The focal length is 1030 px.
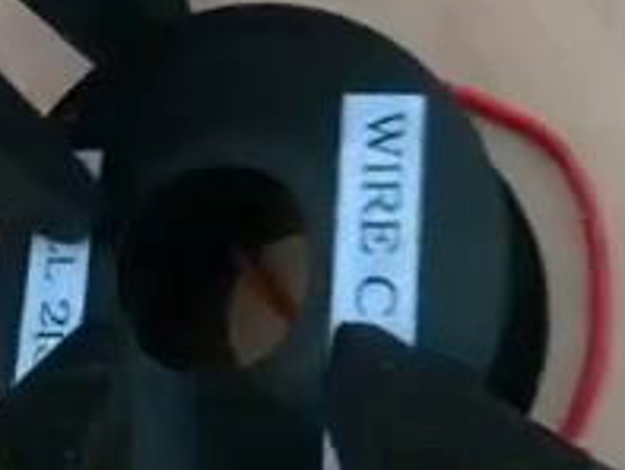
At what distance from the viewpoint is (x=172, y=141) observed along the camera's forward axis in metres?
0.130

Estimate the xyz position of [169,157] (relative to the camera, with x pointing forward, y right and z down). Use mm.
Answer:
(130, -19, -10)

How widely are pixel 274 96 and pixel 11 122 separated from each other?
33mm

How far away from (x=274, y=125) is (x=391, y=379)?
1.73 inches

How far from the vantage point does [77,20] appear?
0.487ft

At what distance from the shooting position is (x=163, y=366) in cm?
12.3

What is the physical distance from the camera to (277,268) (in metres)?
0.151

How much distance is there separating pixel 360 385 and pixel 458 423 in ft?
0.048

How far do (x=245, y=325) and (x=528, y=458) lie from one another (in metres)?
0.078

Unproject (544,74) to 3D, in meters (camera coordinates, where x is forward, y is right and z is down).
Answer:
(0.150, 0.031, -0.023)

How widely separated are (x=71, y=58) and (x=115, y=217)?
6.0 cm

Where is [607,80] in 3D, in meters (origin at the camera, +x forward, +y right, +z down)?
(0.146, 0.039, -0.021)

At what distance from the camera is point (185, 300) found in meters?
0.143

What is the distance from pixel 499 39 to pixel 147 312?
0.212 feet

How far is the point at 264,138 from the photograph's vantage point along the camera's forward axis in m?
0.126

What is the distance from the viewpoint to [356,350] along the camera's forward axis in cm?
10.2

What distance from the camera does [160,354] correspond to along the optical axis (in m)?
0.128

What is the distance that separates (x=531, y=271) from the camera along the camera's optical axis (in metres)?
0.143
